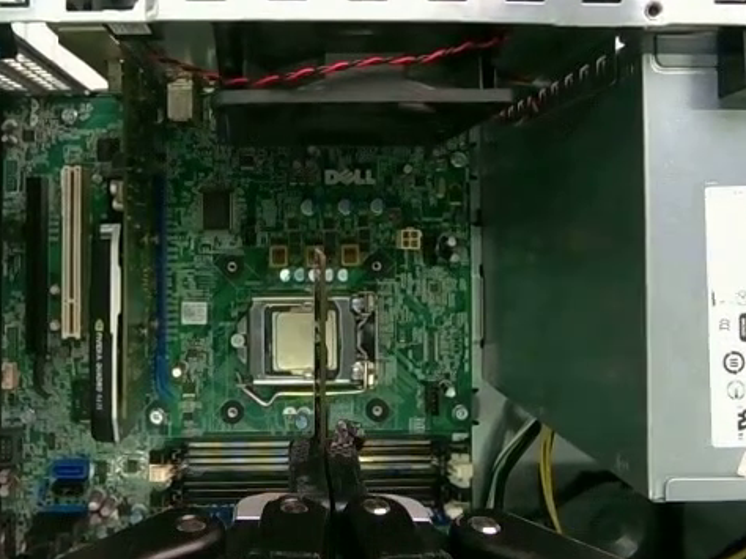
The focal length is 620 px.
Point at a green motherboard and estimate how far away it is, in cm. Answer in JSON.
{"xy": [167, 251], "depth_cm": 32.2}
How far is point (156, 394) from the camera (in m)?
0.319
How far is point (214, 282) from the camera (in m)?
0.322
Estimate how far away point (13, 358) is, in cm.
31.8
